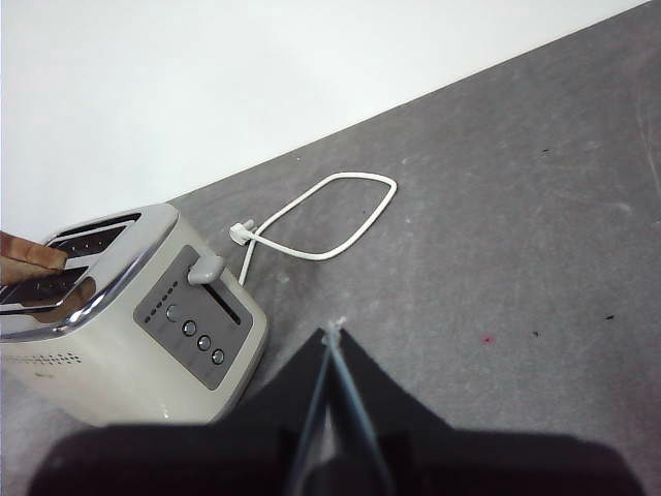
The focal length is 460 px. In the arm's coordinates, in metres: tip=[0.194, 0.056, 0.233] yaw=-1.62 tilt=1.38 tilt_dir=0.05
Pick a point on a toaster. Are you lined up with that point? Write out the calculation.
Toaster: at (146, 333)
Where the gripper would land if it went straight down: below the image
Gap right in the image: about -0.206 m
Gap up in the image: about 0.168 m
Image right, in the arm's axes = (cos(yaw), sin(yaw)) = (cos(-1.62), sin(-1.62)) = (-0.049, -0.999)
Image up, in the arm's axes = (-sin(yaw), cos(yaw)) = (0.999, -0.049)
Move = gap right * image right + gap up * image up = -0.206 * (-0.049, -0.999) + 0.168 * (0.999, -0.049) = (0.178, 0.198) m
New position = tip + move = (0.194, 0.056) + (0.178, 0.198) = (0.372, 0.254) m
Distance to move = sqrt(0.178^2 + 0.198^2) = 0.266 m
Lined up (within 0.02 m)? 0.266 >= 0.02, so no
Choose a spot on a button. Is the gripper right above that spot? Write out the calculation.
Button: at (205, 341)
Where the gripper would land if it went straight down: below the image
Gap right in the image: about -0.190 m
Gap up in the image: about 0.195 m
Image right, in the arm's axes = (cos(yaw), sin(yaw)) = (cos(-1.62), sin(-1.62)) = (-0.049, -0.999)
Image up, in the arm's axes = (-sin(yaw), cos(yaw)) = (0.999, -0.049)
Move = gap right * image right + gap up * image up = -0.190 * (-0.049, -0.999) + 0.195 * (0.999, -0.049) = (0.204, 0.180) m
New position = tip + move = (0.194, 0.056) + (0.204, 0.180) = (0.398, 0.236) m
Distance to move = sqrt(0.204^2 + 0.180^2) = 0.272 m
Lined up (within 0.02 m)? 0.272 >= 0.02, so no
